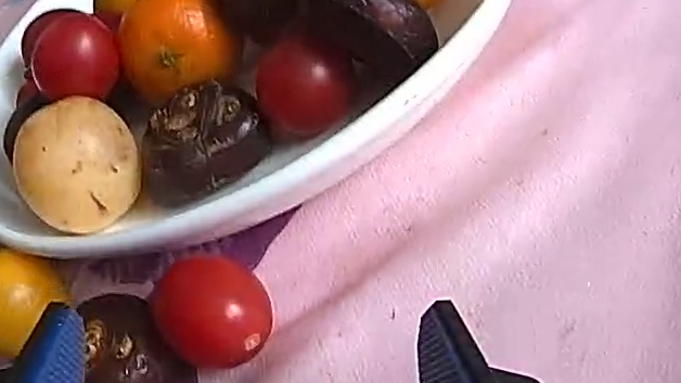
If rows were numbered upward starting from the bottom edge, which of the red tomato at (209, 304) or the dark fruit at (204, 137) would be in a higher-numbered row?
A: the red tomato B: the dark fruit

B

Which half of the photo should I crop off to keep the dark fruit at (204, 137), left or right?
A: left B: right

B

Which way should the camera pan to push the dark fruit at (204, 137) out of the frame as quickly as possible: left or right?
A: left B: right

B

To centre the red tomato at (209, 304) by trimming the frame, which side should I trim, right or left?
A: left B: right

B

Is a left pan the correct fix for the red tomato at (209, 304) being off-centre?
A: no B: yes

B

